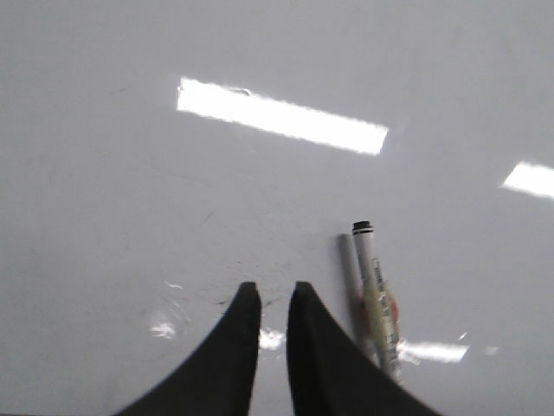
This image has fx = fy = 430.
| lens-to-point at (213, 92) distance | 305 millimetres |
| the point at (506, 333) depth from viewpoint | 372 millimetres |
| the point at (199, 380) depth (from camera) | 69 millimetres |
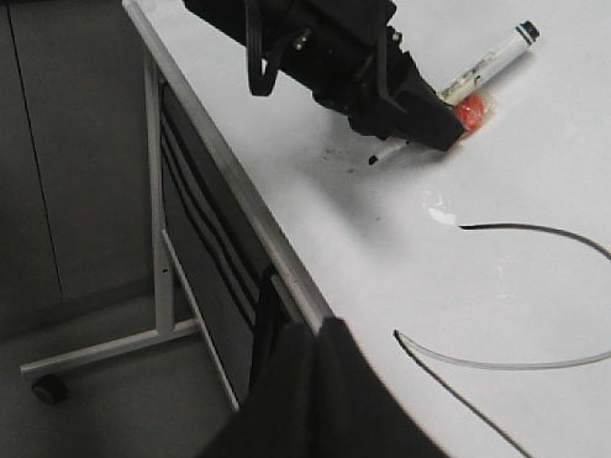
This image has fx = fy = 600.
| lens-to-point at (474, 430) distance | 345 millimetres |
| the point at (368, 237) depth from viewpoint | 429 millimetres |
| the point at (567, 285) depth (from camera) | 334 millimetres |
